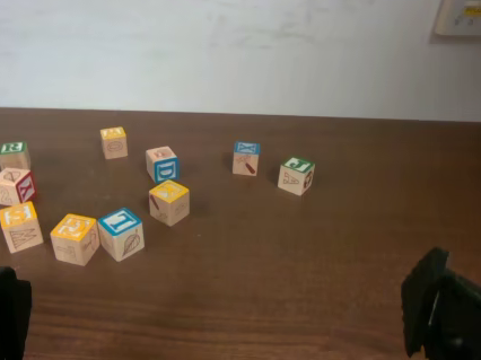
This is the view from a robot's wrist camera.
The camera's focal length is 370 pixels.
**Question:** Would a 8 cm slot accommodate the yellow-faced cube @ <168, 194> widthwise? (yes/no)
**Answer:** yes

